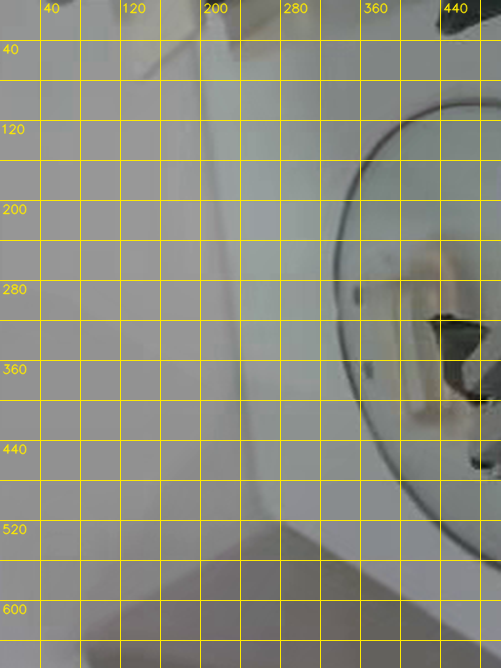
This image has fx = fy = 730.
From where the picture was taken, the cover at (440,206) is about 0.445 m away.
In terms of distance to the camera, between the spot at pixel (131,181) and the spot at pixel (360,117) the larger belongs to the spot at pixel (131,181).
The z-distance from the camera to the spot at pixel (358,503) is 0.604 m.
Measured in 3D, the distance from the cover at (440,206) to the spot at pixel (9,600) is 0.498 m.
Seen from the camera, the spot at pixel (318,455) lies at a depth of 0.642 m.
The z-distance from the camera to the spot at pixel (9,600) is 0.673 m.
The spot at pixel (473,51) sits 0.393 m from the camera.
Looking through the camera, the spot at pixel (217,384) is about 0.744 m away.
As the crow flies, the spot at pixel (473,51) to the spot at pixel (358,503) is 0.362 m.
